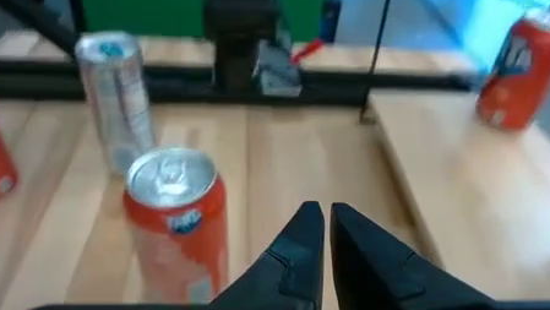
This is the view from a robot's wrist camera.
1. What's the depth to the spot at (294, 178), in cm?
42.9cm
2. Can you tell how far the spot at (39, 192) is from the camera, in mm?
393mm
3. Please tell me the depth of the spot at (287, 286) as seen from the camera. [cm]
6.3cm
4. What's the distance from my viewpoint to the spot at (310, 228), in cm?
8.6cm
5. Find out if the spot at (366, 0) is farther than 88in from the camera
yes
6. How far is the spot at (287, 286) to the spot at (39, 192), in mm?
402mm
